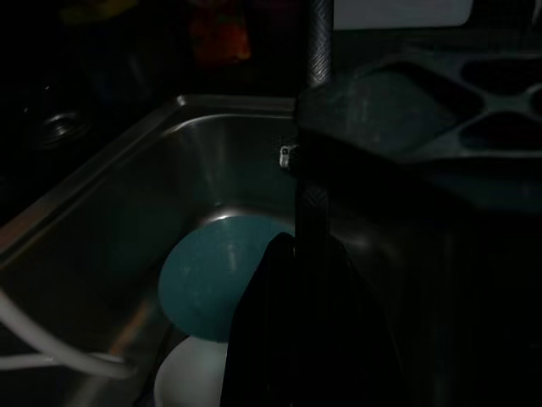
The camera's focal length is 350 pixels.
Question: Depth-wise, the spot at pixel (238,171) or the rod at (319,47): which comes first?
Answer: the rod at (319,47)

Question: Give an estimate of the distance between the rod at (319,47) and the spot at pixel (179,99). (in cm) Say it as you would aloud.
Answer: forty-six centimetres

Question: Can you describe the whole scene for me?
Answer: This is a dimly lit view into a metal sink holding a round teal dish and a white dish. A white, curved tube or wire shape comes in from the left, and dark gripper or camera hardware blocks much of the right side. The area beyond the sink is mostly in shadow, with a faint orange-red object near the top.

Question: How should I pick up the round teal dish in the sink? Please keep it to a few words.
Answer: Grip it by the rim.

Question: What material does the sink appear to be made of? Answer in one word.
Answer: Metal

